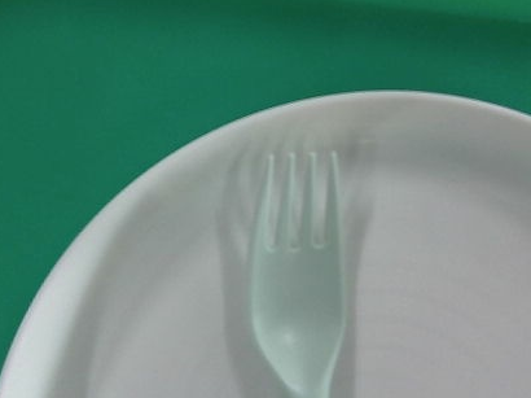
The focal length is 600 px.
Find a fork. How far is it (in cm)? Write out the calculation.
Pixel: (297, 276)
Endpoints: (250, 311), (345, 311)
Apparent size = 345 − 250 = 95 px
Physical size ≈ 2.6 cm
Distance = focal length × physical size ÷ apparent size = 600 × 2.6 ÷ 95 = 16.4 cm
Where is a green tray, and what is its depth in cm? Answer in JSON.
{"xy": [64, 12], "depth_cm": 17.7}
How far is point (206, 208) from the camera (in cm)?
16.6
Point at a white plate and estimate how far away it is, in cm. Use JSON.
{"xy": [510, 348], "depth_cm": 16.6}
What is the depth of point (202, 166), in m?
0.161
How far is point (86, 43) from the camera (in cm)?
17.7
